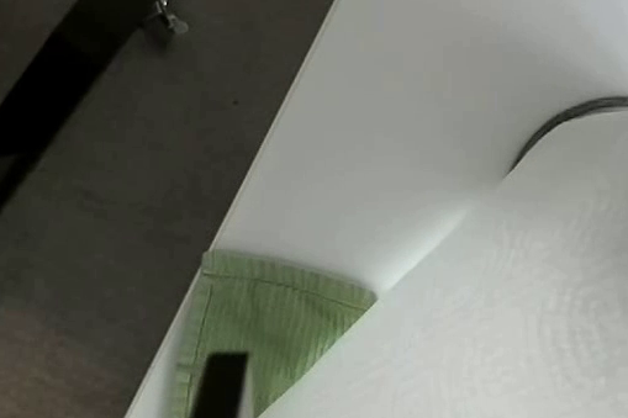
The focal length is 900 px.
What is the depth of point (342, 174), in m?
0.509
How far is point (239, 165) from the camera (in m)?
1.306
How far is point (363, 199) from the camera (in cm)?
51.3
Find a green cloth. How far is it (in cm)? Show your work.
Pixel: (272, 311)
Edge pixels: (258, 414), (289, 264)
Apparent size = sqrt((289 - 258)^2 + (414 - 264)^2) = 153 px
Physical size: about 8.9 cm
Distance = focal length * physical size / apparent size = 900 * 8.9 / 153 = 52.4 cm
